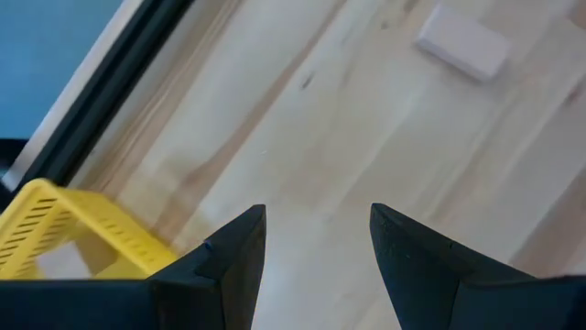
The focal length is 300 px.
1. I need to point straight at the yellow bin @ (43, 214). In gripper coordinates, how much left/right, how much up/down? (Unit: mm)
179 mm left, 41 mm down
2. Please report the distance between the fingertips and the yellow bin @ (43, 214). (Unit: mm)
199 mm
